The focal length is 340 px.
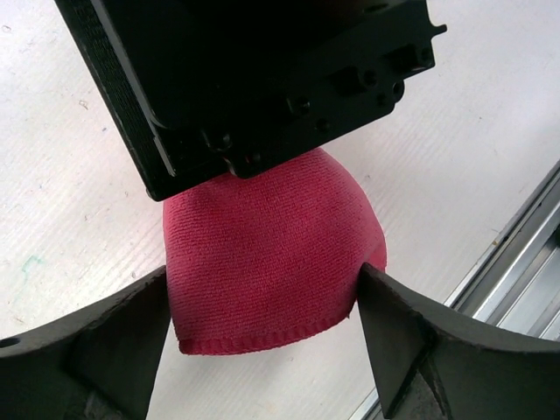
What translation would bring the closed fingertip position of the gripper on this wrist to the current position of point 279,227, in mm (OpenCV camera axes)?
(6, -19, -22)

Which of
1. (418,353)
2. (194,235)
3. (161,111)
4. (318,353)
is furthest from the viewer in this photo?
(318,353)

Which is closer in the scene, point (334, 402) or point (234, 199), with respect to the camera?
point (234, 199)

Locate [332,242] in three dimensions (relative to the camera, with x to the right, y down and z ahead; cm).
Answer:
(1.8, 1.2, 13.2)

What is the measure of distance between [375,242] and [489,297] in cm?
13.8

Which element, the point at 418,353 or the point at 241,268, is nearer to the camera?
the point at 418,353

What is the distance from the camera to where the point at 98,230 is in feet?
0.71

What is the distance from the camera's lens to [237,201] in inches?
4.94

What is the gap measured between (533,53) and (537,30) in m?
0.02

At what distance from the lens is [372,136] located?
227mm

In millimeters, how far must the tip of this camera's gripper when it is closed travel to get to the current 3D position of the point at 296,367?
113

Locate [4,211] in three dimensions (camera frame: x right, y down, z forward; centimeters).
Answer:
(-17.7, -0.1, 21.2)

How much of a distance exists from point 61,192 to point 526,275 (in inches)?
12.44

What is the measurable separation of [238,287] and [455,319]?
0.231 feet

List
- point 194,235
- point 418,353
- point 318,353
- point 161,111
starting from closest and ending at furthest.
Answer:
point 161,111 < point 418,353 < point 194,235 < point 318,353

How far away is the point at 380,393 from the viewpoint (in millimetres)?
119

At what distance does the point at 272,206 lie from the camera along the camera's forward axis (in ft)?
0.42

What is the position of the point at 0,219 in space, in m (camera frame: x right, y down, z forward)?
(-0.180, 0.004, 0.212)

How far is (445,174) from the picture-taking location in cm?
23.2

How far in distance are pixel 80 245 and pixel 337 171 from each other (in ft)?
0.57

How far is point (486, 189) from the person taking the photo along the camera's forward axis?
9.22 inches

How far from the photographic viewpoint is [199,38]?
6.1cm

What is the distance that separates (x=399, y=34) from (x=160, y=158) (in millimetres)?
66

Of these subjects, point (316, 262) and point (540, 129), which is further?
point (540, 129)

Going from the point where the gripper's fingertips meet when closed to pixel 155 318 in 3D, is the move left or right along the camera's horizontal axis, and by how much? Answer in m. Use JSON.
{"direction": "left", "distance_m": 0.039}

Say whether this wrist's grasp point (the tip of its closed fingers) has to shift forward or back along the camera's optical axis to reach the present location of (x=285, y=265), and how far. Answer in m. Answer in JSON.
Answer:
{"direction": "back", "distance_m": 0.023}

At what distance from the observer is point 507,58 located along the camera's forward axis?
234 millimetres
